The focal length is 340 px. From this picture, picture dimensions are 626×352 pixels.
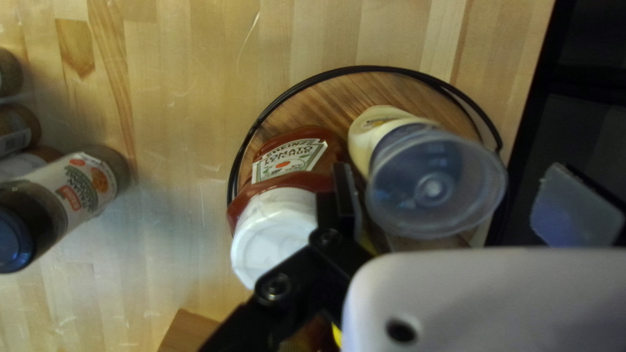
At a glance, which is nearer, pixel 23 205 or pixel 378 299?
pixel 378 299

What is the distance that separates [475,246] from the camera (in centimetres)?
34.1

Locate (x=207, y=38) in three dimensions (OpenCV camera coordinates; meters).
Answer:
(-0.084, -0.112, 0.290)

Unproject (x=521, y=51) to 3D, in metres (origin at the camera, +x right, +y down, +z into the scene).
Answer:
(0.185, -0.102, 0.294)

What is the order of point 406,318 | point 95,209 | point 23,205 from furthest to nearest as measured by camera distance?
1. point 95,209
2. point 23,205
3. point 406,318

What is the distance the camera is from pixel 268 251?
6.16 inches

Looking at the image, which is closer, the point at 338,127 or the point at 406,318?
the point at 406,318

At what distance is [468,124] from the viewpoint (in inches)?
11.47

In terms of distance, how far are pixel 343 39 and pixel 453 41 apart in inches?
3.69

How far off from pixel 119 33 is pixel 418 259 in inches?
12.04

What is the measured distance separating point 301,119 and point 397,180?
0.153 m

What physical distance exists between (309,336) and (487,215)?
0.409 feet

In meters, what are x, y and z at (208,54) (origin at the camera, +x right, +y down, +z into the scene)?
(-0.084, -0.100, 0.295)

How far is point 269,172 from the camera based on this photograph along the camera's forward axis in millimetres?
200

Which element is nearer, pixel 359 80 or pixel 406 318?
pixel 406 318

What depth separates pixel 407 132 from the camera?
160 mm

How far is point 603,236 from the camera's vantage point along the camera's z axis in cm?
12.0

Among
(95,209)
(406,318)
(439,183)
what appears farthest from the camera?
(95,209)

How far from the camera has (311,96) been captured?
0.285 m

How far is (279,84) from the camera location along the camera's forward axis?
0.303 meters

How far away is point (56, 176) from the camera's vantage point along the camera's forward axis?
0.828 ft

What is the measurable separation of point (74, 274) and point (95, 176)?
0.160m

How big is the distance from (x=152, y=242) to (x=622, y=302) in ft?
1.205
